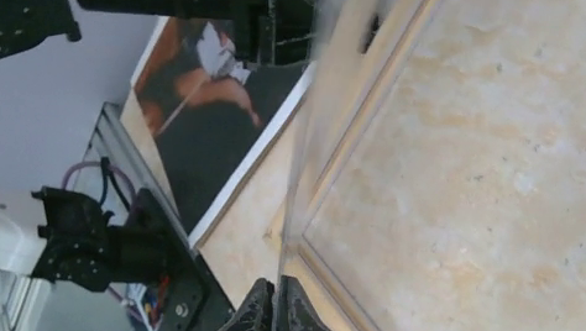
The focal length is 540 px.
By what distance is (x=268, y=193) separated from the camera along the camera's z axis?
483 mm

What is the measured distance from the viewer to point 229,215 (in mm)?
524

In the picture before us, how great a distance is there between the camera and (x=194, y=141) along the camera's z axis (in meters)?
0.587

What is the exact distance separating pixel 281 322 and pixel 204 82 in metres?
0.508

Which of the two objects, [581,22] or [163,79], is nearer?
[581,22]

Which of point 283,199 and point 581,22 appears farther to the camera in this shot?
point 283,199

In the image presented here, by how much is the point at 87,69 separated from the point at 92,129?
0.097 metres

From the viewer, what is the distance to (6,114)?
2.425ft

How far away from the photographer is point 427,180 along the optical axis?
359mm

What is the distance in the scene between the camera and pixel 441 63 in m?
0.367

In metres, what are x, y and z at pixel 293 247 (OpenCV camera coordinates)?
(0.000, 0.069, 0.441)

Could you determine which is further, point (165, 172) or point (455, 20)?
point (165, 172)

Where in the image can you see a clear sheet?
[315,116]

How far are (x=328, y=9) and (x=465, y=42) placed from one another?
9.5cm

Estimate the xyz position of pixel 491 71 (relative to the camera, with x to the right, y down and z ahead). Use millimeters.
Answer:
(123, -58, 339)

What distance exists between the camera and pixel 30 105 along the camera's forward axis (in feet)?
2.457

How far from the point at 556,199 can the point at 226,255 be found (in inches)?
12.35

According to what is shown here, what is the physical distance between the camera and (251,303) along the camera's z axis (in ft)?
0.386
